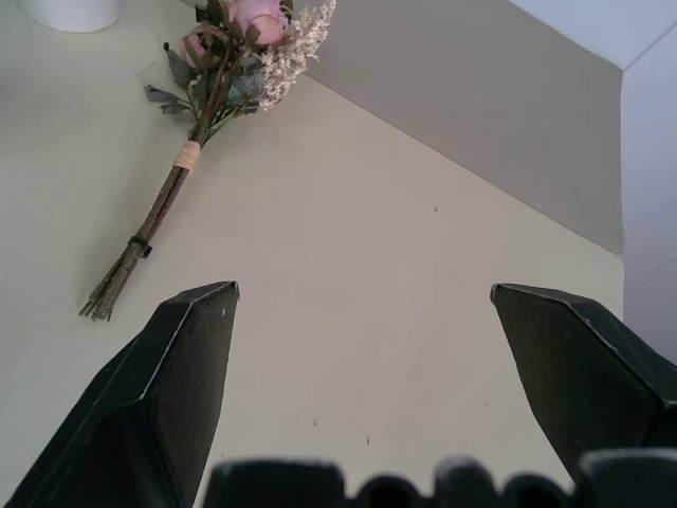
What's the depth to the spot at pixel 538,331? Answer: 3.3in
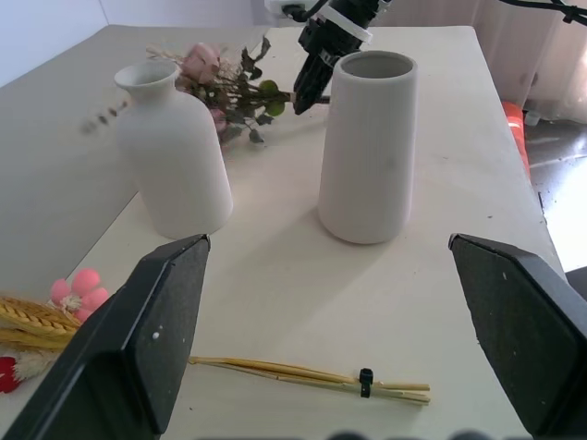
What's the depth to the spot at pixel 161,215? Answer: 12.5in
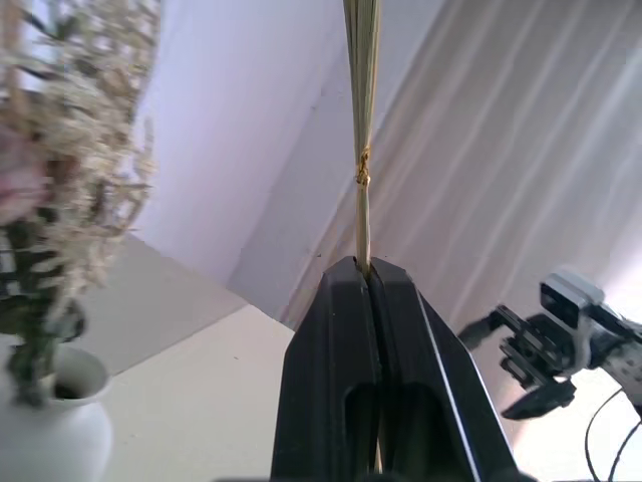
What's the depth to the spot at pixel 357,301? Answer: 2.9in
